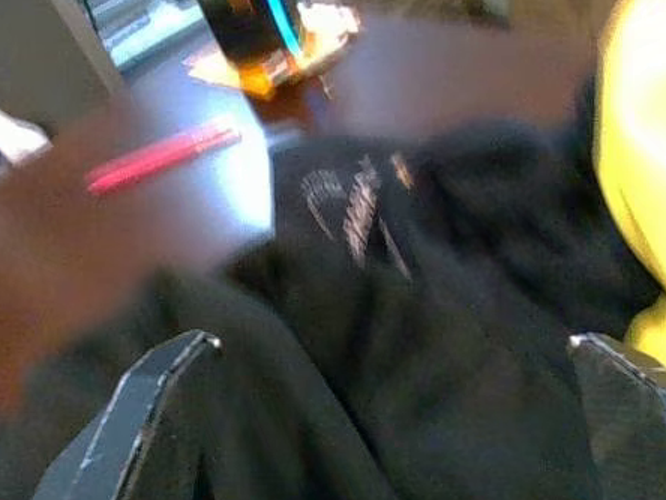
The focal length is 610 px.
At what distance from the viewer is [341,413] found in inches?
7.02

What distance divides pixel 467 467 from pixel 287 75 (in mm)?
477

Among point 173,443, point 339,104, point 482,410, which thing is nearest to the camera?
point 173,443

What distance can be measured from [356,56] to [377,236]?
1.268ft

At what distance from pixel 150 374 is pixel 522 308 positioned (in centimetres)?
14.1

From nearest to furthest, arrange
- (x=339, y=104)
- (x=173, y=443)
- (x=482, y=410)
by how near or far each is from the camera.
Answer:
(x=173, y=443), (x=482, y=410), (x=339, y=104)

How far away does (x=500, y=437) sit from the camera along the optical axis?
15.7 cm

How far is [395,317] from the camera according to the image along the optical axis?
0.207 m

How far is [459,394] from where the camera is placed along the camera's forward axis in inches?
6.96

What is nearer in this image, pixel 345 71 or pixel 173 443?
pixel 173 443

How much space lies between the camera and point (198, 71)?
27.18 inches

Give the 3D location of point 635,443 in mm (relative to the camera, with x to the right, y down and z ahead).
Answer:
(44, 28, 86)

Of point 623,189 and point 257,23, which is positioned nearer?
point 623,189

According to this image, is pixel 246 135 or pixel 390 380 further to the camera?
pixel 246 135

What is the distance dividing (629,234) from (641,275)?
13mm

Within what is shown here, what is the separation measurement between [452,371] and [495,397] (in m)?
0.017

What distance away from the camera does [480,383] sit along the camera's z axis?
178 millimetres

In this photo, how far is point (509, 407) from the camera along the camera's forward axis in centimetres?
16.7

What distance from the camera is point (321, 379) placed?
7.62 inches

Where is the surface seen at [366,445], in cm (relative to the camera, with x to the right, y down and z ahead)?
(0.9, 5.5, 17.1)

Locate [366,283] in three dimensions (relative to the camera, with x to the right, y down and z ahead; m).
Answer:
(0.012, 0.012, 0.221)

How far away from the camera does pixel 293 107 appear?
1.809ft

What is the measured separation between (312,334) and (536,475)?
0.094 m
